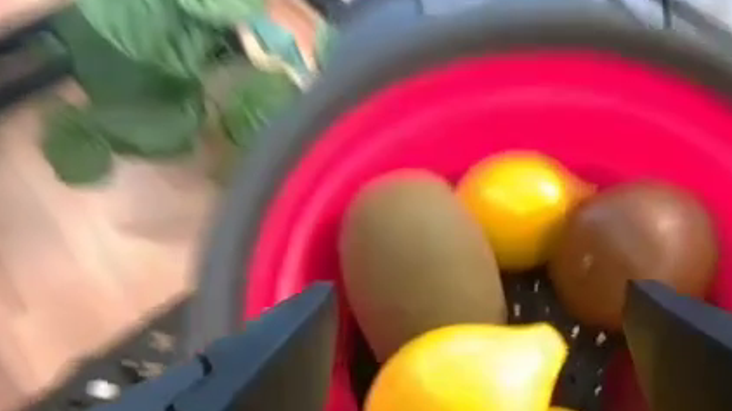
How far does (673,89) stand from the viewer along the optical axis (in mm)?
182

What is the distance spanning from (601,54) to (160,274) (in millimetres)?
317

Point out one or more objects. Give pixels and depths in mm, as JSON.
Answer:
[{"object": "yellow lemon", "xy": [453, 408], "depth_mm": 134}]

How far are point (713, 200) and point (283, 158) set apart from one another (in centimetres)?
14.5

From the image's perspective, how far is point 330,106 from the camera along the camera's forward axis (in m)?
0.181

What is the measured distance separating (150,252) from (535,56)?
307 millimetres

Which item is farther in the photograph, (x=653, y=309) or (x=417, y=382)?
(x=417, y=382)

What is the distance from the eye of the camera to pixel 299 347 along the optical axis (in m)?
0.084

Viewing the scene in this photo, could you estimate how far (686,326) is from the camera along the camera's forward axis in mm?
79

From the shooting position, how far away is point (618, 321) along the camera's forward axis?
16.3 centimetres

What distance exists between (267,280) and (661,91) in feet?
0.478

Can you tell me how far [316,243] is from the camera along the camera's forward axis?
18.8cm

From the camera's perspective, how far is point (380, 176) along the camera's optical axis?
20.2 cm

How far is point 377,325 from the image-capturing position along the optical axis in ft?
0.558

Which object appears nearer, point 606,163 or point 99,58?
point 606,163

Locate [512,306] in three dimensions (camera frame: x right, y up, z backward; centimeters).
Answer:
(5.2, -3.6, -19.6)

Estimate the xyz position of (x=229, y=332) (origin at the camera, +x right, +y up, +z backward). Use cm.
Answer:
(-3.3, -3.1, -14.5)

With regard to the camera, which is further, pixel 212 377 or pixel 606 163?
pixel 606 163
